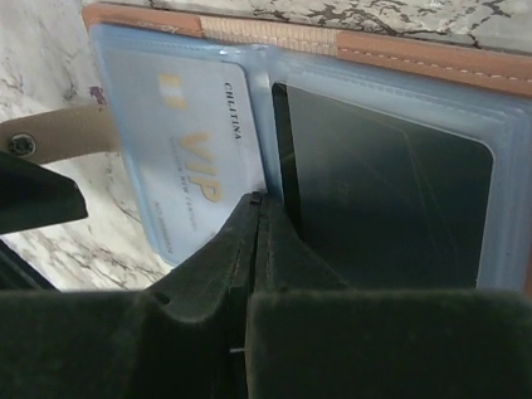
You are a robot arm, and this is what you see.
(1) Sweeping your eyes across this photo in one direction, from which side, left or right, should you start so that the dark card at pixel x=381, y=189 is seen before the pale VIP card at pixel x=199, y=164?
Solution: right
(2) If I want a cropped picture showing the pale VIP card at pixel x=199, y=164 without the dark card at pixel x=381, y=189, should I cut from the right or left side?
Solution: right
